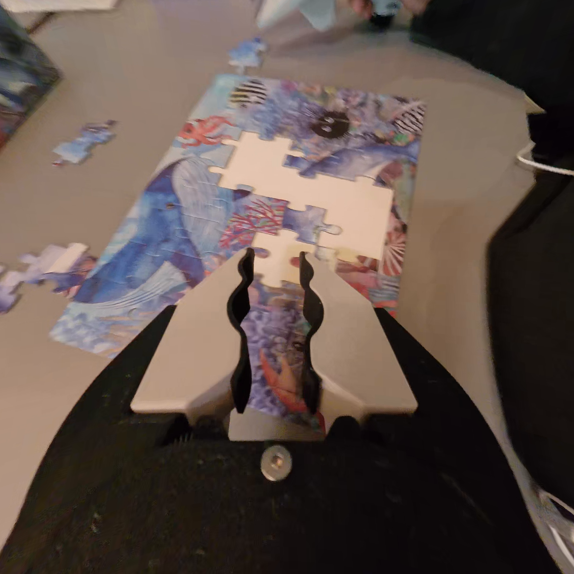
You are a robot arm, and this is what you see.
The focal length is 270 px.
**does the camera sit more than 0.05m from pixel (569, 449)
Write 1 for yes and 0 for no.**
1

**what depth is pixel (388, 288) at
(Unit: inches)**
7.2

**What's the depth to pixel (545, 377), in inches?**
5.5

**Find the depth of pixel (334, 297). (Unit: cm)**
10.0

